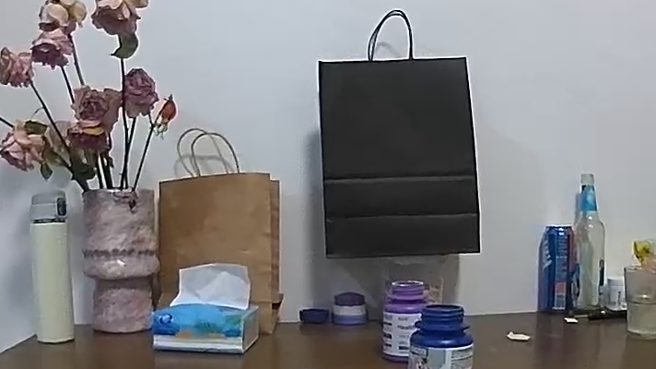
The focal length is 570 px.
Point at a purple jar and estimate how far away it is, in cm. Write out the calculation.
Position in the image: (397, 314)
Endpoints: (387, 358), (411, 280)
Size in pixels = √((411 - 387)² + (358 - 280)²) = 82 px
True size ≈ 10.4 cm
Distance from the camera = focal length · true size / size in pixels = 570 · 10.4 / 82 = 72.3 cm
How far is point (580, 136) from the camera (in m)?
0.998
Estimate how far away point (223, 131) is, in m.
1.002
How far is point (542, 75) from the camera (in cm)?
99.0
